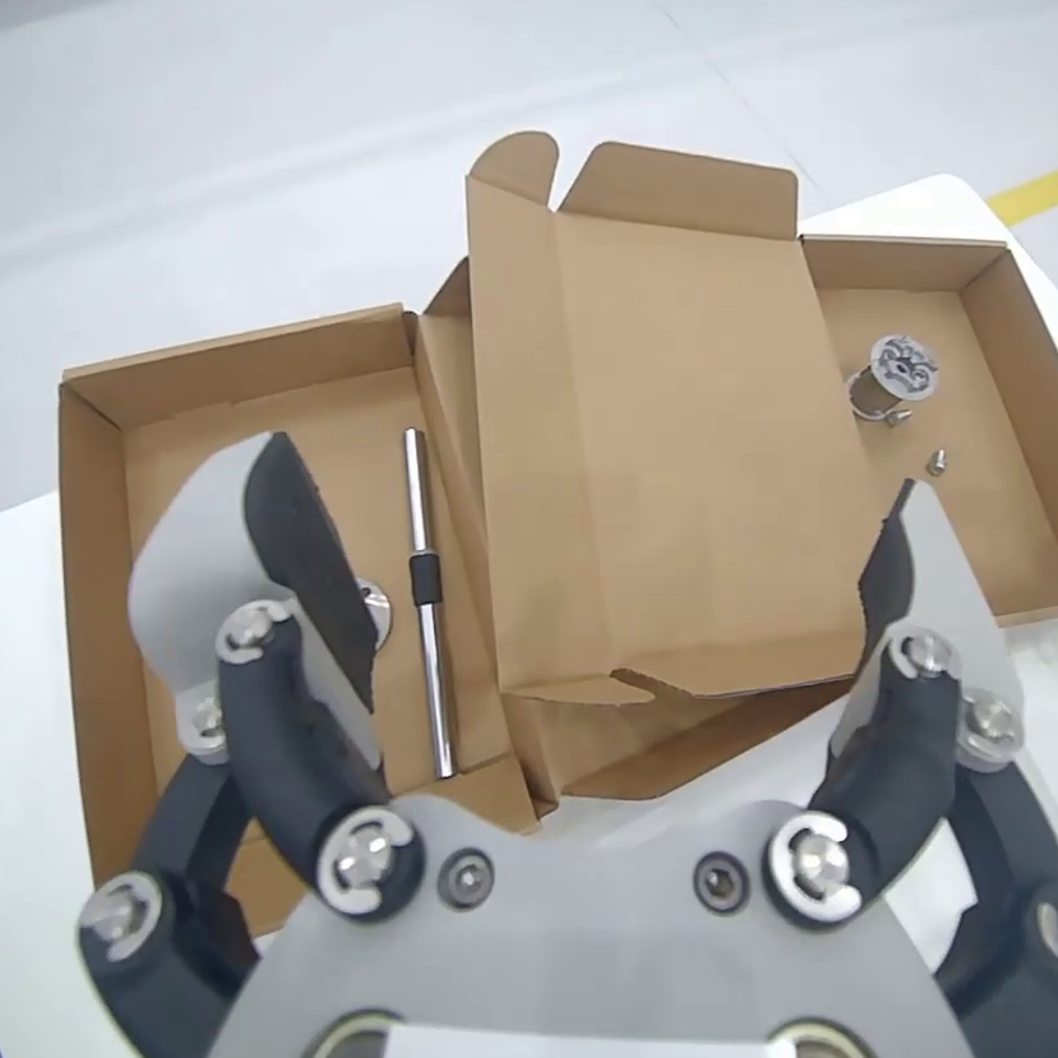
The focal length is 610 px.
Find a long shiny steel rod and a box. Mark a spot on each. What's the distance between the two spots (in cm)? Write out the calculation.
Long shiny steel rod: at (424, 563), depth ≈ 40.5 cm
Box: at (141, 423), depth ≈ 41.6 cm
Gap across the image ≈ 22.4 cm
Depth gap = 41.6 - 40.5 = 1.1 cm
Straight-line distance = sqrt(gap across the image^2 + depth gap^2) = sqrt(22.4^2 + 1.1^2) = 22.4 cm
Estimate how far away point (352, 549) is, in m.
0.42
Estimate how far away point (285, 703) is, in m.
0.08
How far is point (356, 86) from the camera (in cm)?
128.2
